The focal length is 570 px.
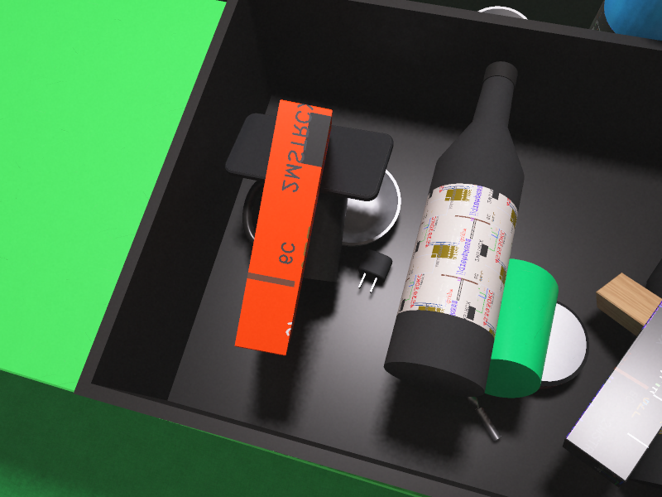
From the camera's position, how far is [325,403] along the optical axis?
57.1 centimetres

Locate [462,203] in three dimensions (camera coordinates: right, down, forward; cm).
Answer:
(10.2, -3.5, 44.7)

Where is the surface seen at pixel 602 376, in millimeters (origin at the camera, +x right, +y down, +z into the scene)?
(266, 125, 561)

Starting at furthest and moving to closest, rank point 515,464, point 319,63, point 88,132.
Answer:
point 88,132
point 319,63
point 515,464

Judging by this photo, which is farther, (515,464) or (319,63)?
(319,63)

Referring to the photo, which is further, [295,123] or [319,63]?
[319,63]

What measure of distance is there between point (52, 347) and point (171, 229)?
0.229 metres

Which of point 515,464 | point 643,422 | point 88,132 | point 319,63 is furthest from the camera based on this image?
point 88,132

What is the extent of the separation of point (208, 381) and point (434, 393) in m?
0.229

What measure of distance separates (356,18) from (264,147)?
153 millimetres

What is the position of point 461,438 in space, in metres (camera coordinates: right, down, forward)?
(0.125, 0.183, 0.552)

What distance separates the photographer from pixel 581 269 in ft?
1.959

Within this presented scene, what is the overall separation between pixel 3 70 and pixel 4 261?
0.864 feet

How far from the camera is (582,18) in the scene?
80.3 centimetres

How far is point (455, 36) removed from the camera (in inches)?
20.96

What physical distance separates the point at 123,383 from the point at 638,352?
0.413 meters

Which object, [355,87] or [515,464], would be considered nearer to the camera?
[515,464]

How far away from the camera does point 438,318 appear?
0.410 metres

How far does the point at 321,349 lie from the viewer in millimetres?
589

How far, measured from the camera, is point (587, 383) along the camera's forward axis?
1.836ft

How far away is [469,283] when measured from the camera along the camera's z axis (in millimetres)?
419

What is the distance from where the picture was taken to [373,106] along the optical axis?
67.7 cm

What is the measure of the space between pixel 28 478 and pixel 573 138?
1313 mm
